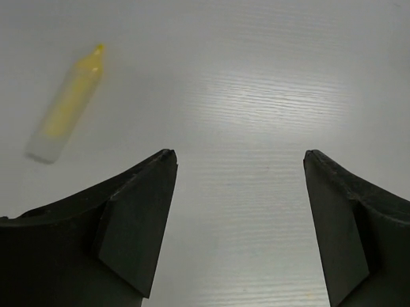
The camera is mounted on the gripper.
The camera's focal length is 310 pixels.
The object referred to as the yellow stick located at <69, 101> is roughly 107mm long.
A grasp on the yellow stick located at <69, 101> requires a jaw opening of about 25mm.
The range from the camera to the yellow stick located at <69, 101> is 249mm.
